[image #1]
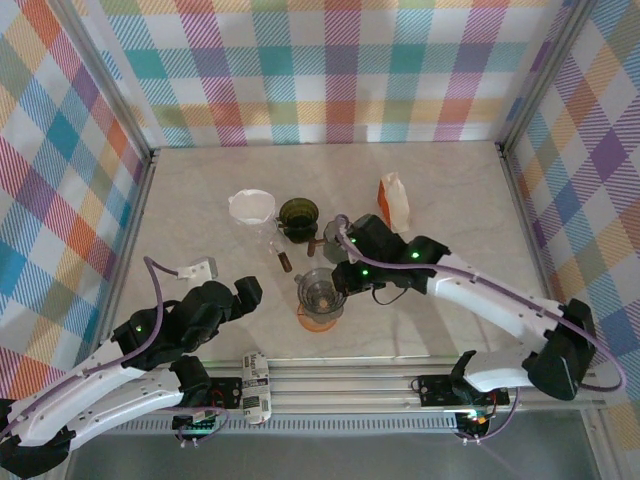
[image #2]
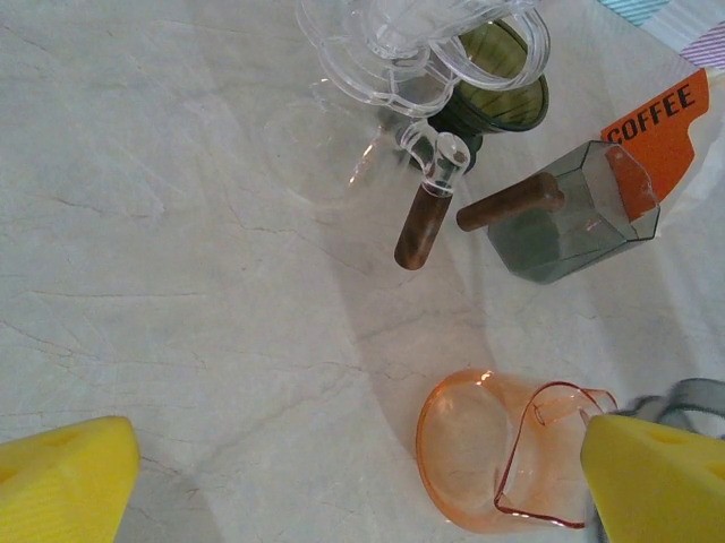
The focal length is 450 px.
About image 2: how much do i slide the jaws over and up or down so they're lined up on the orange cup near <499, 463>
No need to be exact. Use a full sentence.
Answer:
To point right at the orange cup near <499, 463>, I need to shift 10 centimeters right and 19 centimeters down.
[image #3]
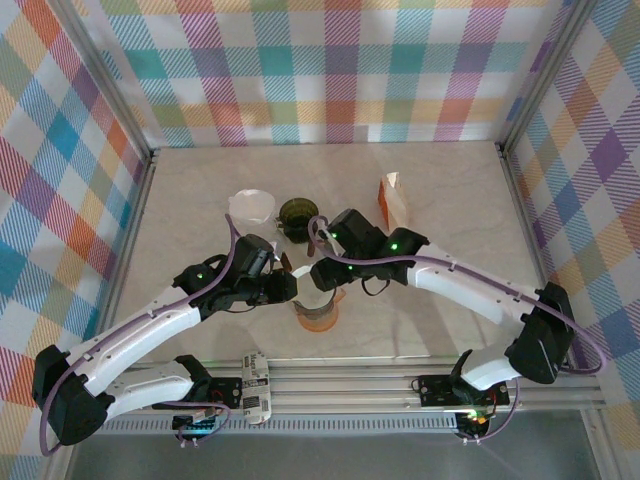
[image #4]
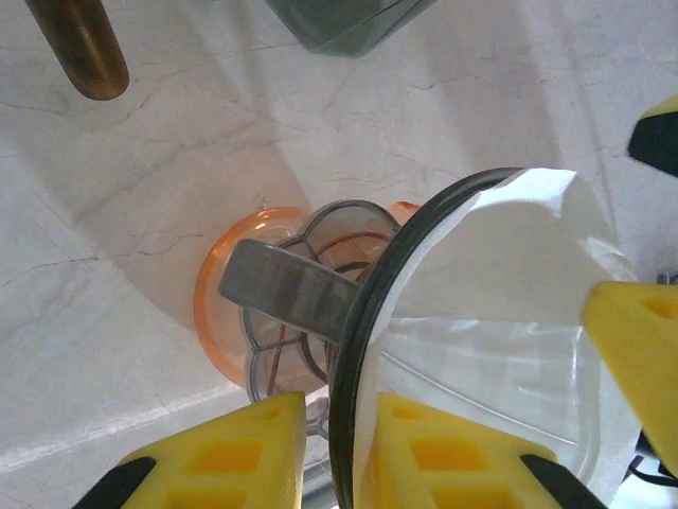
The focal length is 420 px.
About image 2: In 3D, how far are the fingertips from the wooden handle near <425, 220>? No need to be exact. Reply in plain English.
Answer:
Straight-line range from the fingertips to the wooden handle near <425, 220>: 19 centimeters.
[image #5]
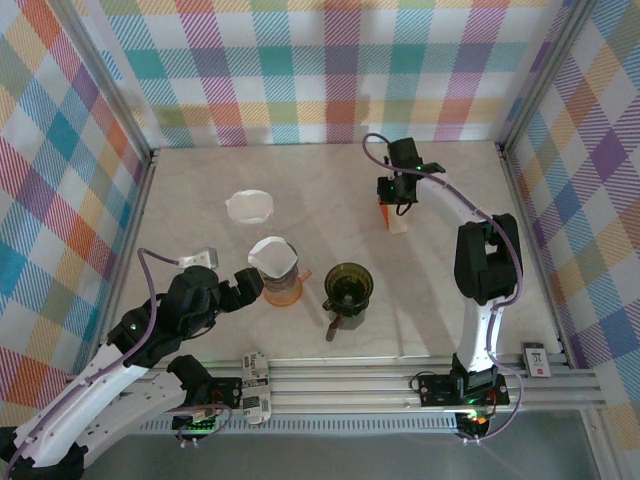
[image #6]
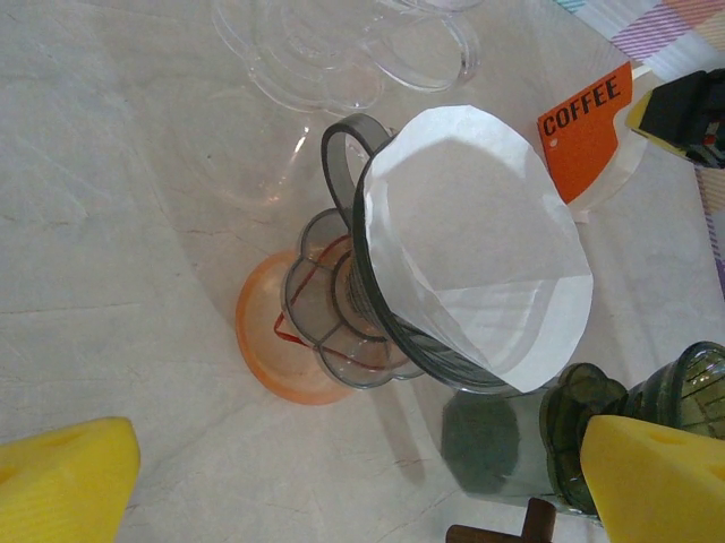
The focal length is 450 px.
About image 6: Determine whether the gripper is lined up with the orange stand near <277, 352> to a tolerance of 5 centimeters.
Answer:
no
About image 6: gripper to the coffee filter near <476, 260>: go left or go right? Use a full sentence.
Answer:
Horizontally, the coffee filter near <476, 260> is offset from the gripper to the right.
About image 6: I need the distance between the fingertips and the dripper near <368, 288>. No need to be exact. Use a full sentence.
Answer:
The gap from the gripper tips to the dripper near <368, 288> is around 6 centimeters.
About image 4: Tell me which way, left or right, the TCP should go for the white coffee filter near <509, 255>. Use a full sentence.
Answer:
Compared with the jaws, the white coffee filter near <509, 255> is off to the right.
